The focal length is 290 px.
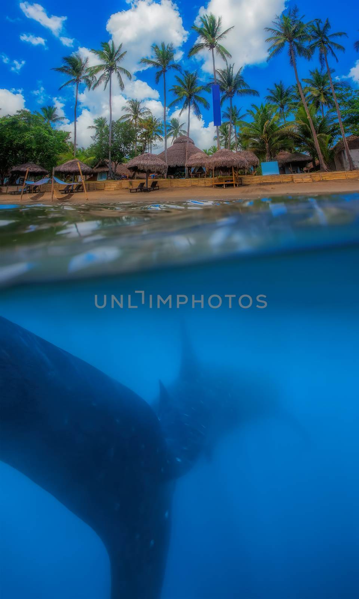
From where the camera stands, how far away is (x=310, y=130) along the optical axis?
89.6 ft

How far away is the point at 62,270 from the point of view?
4336mm

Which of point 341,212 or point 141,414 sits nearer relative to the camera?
point 141,414

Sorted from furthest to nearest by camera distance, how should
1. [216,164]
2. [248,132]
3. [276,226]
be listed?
[248,132] > [216,164] > [276,226]

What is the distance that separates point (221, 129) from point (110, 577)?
45733 millimetres

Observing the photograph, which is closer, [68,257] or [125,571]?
[125,571]

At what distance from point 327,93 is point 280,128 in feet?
30.6

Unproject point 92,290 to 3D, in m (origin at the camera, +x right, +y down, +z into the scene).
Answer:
(-1.48, -0.15, 4.85)

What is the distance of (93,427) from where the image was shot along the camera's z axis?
1.97m

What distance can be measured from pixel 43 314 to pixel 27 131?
26840 mm

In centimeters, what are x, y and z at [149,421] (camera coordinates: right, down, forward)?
(-24, 98, 232)

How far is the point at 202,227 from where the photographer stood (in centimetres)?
550

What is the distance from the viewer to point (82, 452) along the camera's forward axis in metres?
1.85

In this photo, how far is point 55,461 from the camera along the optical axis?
1737mm

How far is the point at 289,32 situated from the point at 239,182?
642 inches

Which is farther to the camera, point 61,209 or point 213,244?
point 61,209

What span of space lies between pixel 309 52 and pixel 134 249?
3447 centimetres

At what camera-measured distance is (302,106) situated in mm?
30078

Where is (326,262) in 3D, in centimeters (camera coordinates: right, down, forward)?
(272, -69, 529)

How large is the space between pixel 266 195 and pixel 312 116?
17705mm

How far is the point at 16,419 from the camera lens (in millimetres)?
1632

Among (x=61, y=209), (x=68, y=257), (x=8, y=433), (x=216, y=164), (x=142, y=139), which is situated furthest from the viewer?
(x=142, y=139)

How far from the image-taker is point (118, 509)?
5.99ft
